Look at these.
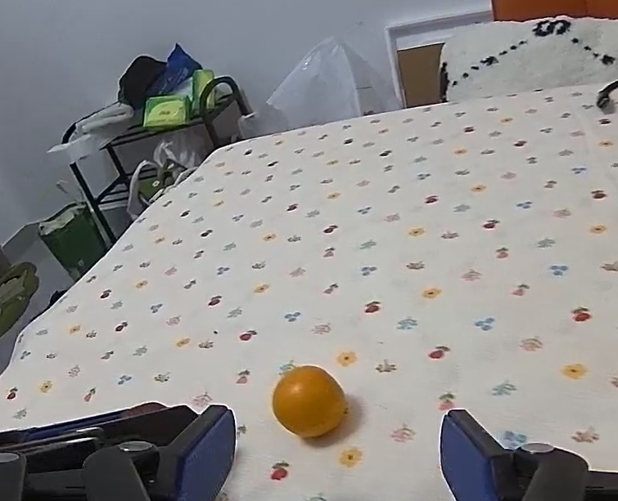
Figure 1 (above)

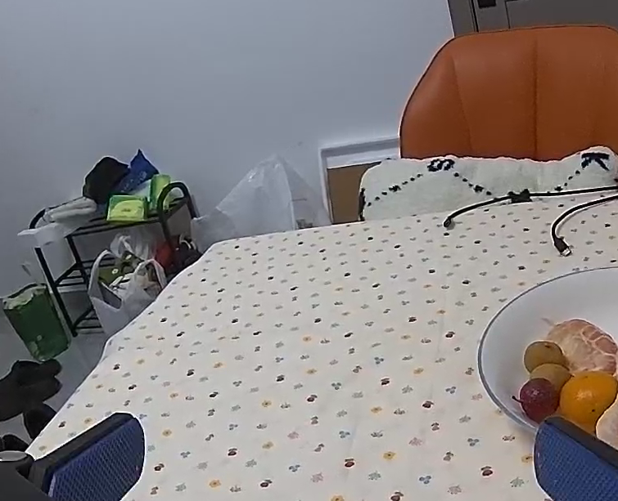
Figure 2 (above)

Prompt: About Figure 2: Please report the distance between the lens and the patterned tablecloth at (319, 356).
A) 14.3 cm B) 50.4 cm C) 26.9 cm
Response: B

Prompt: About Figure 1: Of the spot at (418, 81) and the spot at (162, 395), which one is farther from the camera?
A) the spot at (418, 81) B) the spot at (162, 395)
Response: A

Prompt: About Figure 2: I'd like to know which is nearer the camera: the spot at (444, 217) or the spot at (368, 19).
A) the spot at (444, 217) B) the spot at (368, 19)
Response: A

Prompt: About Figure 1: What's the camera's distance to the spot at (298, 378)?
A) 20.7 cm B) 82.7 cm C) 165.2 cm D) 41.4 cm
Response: A

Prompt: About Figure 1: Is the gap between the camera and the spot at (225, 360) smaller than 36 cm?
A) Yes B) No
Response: A

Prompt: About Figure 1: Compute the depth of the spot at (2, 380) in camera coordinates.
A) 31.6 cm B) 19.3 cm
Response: A

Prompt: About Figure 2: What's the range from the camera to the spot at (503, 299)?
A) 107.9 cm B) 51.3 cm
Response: B

